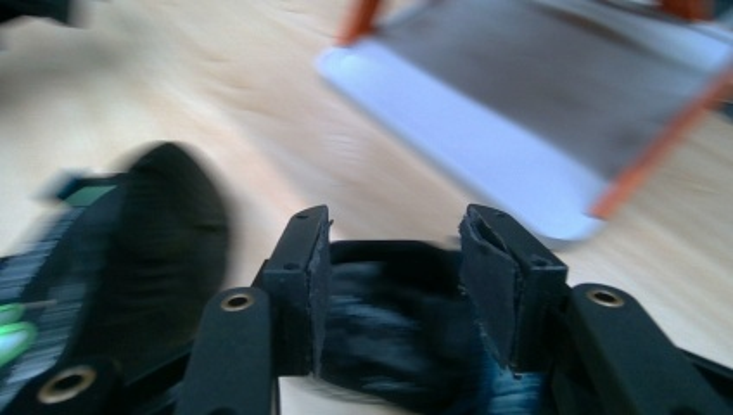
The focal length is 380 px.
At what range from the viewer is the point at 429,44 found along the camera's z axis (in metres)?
0.319

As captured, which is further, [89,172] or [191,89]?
[191,89]

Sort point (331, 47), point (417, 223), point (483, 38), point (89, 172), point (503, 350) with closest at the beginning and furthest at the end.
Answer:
point (503, 350) → point (417, 223) → point (89, 172) → point (483, 38) → point (331, 47)

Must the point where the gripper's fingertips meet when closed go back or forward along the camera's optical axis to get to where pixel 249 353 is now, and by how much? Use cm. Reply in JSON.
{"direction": "back", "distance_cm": 5.7}

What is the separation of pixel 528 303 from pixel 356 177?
0.633 ft

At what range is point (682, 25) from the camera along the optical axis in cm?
31.0

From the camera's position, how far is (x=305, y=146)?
276 mm

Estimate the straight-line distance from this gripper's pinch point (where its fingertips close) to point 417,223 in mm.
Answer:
124

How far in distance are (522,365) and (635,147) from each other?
23.1 cm

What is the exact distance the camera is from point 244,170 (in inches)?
10.55

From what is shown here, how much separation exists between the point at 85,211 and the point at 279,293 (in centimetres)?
13.0

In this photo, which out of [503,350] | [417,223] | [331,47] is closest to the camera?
[503,350]

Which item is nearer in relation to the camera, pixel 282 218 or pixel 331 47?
pixel 282 218

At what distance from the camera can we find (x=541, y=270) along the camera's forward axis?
6.9cm

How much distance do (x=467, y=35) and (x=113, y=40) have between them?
0.344 m

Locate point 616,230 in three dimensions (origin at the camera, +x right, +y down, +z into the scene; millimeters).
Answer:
(151, 13, 223)

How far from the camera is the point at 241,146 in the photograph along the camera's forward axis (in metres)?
0.281

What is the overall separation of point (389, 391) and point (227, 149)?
205 mm

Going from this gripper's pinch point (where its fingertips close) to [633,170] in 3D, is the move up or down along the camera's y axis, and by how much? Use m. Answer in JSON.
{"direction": "up", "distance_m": 0.029}

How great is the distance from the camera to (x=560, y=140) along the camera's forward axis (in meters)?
0.250

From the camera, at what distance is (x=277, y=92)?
31.1 cm

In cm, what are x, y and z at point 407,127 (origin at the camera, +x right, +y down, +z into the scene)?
(3.0, -5.8, 26.6)

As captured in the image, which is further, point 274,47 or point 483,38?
point 274,47

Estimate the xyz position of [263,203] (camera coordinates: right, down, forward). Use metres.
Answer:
(-0.068, -0.004, 0.251)

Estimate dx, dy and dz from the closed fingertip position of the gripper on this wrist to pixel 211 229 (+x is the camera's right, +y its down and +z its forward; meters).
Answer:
(-0.092, 0.003, 0.092)

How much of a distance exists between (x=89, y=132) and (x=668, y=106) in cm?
43.9

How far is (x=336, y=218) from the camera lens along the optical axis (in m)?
0.240
